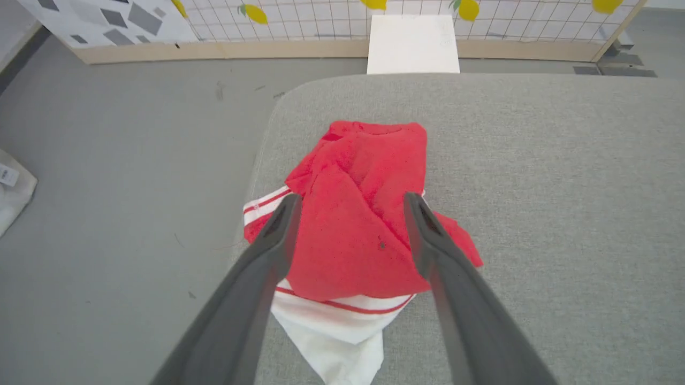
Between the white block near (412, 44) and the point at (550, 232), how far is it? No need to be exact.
584 mm
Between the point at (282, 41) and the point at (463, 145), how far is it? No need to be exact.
759 mm
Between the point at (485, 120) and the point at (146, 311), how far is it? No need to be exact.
796 mm
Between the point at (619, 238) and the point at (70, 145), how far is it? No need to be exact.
1359 mm
